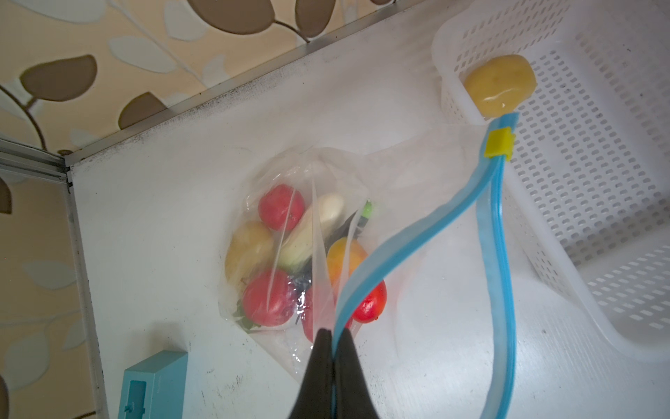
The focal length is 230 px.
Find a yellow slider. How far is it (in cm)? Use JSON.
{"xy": [500, 144], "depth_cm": 10.8}
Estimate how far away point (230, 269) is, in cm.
30.6
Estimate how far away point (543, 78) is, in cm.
33.3
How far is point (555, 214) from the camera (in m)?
0.307
